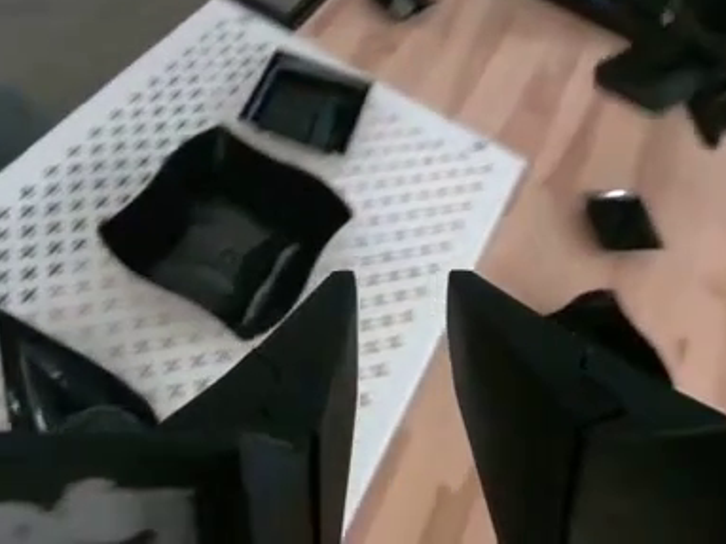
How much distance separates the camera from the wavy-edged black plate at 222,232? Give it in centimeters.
30.6
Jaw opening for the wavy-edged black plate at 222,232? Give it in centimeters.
8.2
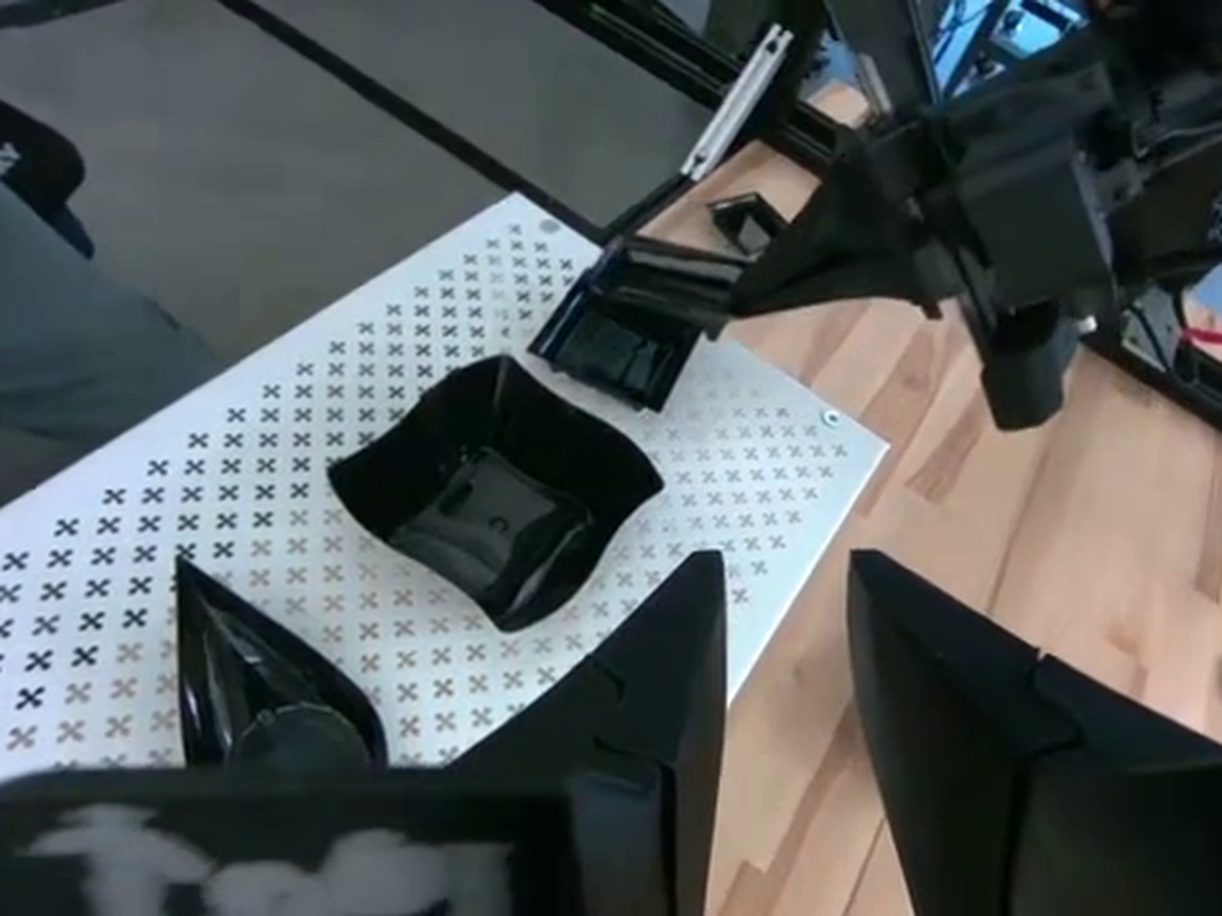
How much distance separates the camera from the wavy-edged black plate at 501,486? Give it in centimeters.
31.8
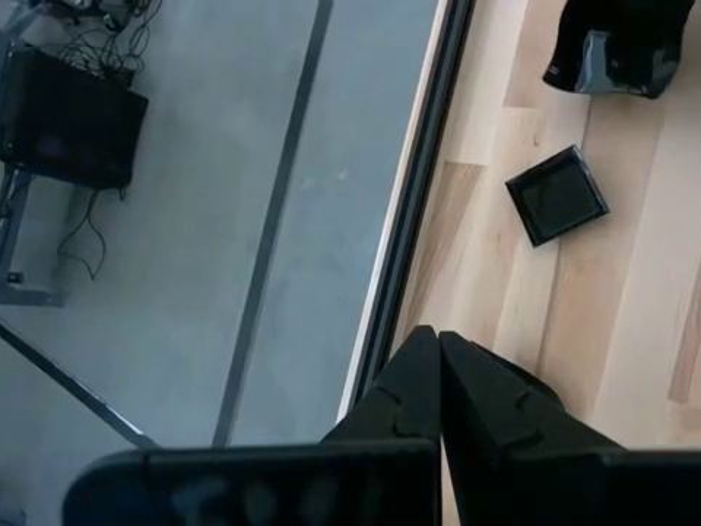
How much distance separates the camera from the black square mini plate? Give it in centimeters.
37.6
